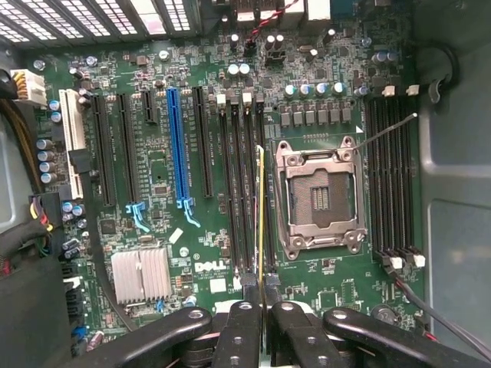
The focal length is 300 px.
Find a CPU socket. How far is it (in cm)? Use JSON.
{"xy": [319, 182], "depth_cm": 26.0}
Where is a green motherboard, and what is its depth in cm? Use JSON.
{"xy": [327, 277], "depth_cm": 27.1}
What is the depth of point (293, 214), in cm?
26.1
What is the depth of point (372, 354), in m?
0.090
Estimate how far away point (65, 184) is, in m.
0.250
